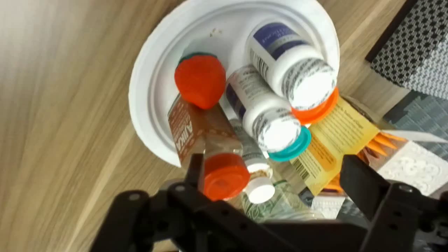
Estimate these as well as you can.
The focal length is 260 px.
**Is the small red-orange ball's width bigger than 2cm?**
yes

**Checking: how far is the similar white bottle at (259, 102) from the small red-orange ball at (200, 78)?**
5.2cm

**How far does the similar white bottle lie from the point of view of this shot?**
21.6cm

